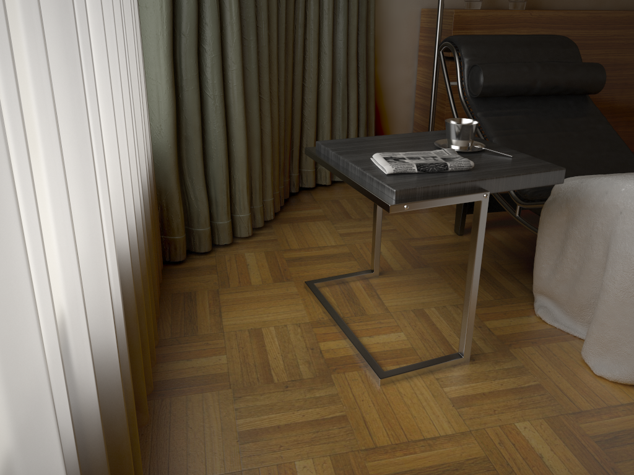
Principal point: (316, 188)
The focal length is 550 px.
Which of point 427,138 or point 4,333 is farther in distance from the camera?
point 427,138

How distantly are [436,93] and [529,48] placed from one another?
465 mm

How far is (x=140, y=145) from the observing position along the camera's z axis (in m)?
1.44

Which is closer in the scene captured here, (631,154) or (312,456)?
(312,456)

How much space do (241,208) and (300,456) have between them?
1.15 m

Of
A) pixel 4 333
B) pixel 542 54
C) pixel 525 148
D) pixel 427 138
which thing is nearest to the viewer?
pixel 4 333

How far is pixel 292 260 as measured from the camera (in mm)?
2066

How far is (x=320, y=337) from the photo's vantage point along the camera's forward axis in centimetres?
160

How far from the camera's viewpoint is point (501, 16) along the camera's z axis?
285cm

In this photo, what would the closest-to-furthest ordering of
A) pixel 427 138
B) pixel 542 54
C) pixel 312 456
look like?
1. pixel 312 456
2. pixel 427 138
3. pixel 542 54

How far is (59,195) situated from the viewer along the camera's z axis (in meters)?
0.58

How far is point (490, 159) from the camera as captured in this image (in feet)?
4.97

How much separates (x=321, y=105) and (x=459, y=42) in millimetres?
760

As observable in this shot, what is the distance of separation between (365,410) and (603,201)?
837 mm

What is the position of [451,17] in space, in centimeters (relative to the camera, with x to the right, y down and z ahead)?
(69, -88, 281)

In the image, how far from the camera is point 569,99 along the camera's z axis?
7.51ft

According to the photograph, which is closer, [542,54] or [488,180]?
[488,180]

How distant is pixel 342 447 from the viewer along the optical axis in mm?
1202

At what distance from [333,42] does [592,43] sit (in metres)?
1.47

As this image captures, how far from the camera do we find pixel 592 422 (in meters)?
1.28

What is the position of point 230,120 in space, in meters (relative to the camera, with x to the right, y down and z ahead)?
(-0.33, -0.26, 2.07)

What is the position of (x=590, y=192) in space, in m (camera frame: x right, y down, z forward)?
(0.77, 0.01, 1.53)

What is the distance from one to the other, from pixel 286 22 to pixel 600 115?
1.37 metres
